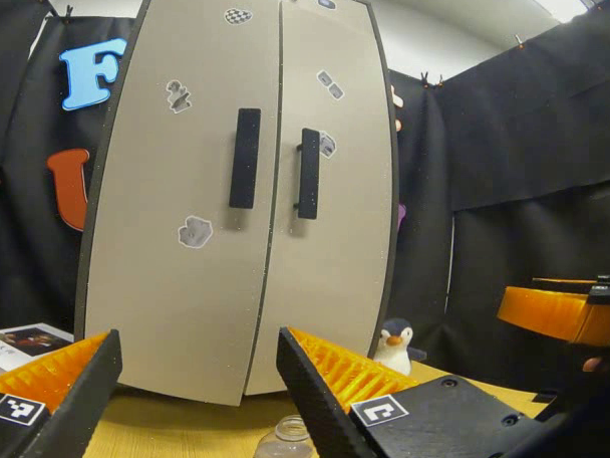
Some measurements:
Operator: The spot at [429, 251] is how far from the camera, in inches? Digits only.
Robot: 48.8
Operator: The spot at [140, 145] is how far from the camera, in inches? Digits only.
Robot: 14.8
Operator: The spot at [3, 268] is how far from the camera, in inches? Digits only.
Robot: 25.1
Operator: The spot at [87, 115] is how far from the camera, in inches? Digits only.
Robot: 30.1
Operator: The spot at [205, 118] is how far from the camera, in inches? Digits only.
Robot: 15.3
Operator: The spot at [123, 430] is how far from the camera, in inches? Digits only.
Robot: 15.4
